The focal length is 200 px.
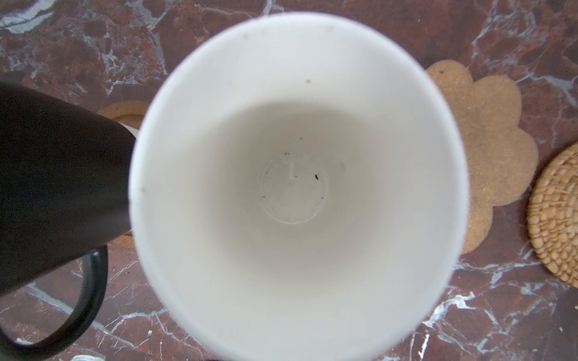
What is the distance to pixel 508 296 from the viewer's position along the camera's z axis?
154 mm

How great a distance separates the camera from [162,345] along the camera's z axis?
182mm

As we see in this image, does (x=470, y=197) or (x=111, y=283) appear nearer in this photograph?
(x=470, y=197)

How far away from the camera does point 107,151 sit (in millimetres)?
99

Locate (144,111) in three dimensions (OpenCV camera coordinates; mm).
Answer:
(-111, -54, 165)

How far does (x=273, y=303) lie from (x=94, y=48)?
0.232 metres

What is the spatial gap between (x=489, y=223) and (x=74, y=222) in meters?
0.243

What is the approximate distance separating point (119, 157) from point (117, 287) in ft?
0.465

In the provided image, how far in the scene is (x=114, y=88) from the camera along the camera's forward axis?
17.0 centimetres

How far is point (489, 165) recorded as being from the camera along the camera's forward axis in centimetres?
14.4

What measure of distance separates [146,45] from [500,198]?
29.0 cm

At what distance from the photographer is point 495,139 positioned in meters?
0.143

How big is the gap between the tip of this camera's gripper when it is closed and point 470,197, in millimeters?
153

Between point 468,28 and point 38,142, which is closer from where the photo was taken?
point 38,142

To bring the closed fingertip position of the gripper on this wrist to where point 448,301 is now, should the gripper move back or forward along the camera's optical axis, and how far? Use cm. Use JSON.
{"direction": "forward", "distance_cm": 6.4}

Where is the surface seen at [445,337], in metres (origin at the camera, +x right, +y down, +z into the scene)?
(0.129, 0.115, 0.160)

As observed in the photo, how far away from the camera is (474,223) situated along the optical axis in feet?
0.482

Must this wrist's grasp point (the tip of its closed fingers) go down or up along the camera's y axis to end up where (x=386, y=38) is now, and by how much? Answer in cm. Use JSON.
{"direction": "up", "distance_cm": 15.0}

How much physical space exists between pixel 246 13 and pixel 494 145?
0.203 metres

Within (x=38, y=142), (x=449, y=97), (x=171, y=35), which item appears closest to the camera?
(x=38, y=142)

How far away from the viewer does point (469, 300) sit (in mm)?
157

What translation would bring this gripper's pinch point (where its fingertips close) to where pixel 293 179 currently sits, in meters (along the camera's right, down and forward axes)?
(0.009, -0.052, 0.045)

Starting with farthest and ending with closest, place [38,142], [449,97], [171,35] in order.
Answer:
[171,35]
[449,97]
[38,142]

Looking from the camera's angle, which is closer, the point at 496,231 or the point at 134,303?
the point at 496,231

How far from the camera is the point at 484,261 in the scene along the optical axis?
154 mm

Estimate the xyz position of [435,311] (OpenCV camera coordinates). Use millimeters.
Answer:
(121, 95, 159)

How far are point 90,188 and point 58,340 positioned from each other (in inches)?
3.21
